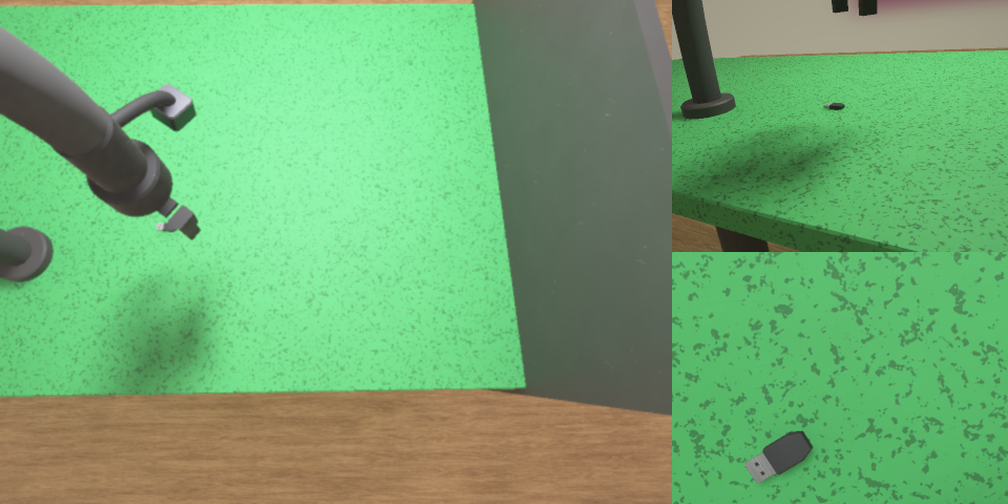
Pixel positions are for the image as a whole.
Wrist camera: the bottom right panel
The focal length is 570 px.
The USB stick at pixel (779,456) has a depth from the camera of 28.1 centimetres.
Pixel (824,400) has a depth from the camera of 28.1 centimetres.
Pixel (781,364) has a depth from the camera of 28.1 centimetres.
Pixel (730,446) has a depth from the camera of 29.2 centimetres.
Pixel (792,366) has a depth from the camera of 28.0 centimetres.
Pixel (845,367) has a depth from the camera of 27.6 centimetres.
